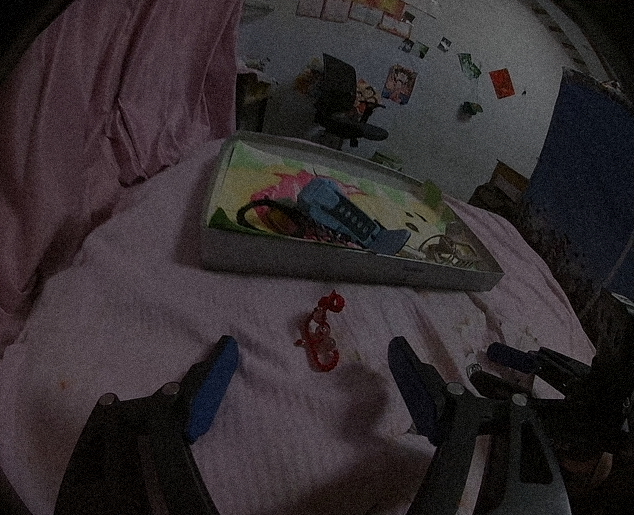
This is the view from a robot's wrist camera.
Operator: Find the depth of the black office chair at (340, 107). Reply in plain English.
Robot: That's 1446 millimeters.
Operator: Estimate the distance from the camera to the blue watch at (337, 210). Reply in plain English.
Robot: Close to 177 millimeters.
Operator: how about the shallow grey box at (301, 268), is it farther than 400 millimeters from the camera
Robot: No
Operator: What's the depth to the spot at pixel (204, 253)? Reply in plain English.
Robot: The camera is 145 millimeters from the spot at pixel (204, 253).
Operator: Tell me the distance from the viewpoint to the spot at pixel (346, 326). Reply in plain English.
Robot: Its depth is about 148 millimeters.
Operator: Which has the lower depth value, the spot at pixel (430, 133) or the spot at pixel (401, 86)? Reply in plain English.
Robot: The spot at pixel (401, 86), I think.
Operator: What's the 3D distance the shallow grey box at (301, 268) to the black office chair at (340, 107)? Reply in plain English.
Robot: Roughly 1770 millimeters in a straight line.
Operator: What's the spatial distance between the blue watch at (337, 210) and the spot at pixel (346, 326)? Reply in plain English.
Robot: About 85 millimeters.
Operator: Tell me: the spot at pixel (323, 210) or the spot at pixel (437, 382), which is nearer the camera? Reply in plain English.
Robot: Looks like the spot at pixel (437, 382).
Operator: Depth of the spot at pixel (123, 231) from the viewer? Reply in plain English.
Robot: 156 millimeters.
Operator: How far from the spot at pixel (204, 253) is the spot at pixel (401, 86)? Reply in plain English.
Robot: Estimated: 2250 millimeters.
